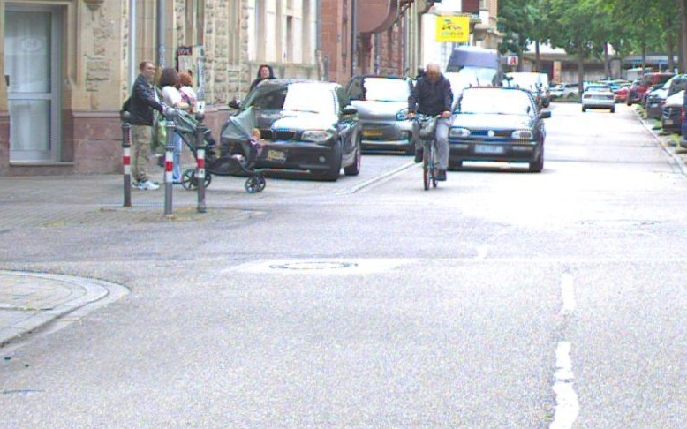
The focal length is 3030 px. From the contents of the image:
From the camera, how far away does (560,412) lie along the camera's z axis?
43.8 ft

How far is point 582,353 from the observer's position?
16.0 metres

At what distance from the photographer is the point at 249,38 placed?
54182 mm

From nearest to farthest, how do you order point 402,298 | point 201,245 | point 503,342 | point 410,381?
point 410,381 → point 503,342 → point 402,298 → point 201,245

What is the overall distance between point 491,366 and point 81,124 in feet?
91.7

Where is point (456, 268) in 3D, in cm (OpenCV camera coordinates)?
(84, 40, 2253)

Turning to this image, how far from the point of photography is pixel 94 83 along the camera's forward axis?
4275cm

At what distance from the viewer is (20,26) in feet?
137

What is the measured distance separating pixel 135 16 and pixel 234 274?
2044cm

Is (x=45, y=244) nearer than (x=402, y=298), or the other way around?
(x=402, y=298)

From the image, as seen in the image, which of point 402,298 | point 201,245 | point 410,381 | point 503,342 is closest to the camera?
point 410,381

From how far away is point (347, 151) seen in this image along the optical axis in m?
43.3

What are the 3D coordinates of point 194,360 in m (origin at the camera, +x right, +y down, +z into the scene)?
(-0.79, 0.77, 16.15)

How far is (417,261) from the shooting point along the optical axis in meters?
23.8

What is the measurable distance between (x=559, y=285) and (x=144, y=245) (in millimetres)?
6279

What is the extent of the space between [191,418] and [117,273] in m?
9.98

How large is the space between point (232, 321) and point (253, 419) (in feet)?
17.9

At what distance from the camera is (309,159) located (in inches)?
1567

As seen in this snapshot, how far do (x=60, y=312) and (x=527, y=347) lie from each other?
13.3ft

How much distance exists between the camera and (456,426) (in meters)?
13.0

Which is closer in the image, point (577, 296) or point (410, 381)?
point (410, 381)

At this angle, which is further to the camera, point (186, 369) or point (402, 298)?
point (402, 298)

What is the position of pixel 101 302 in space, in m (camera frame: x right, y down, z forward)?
(-1.61, 0.58, 20.33)
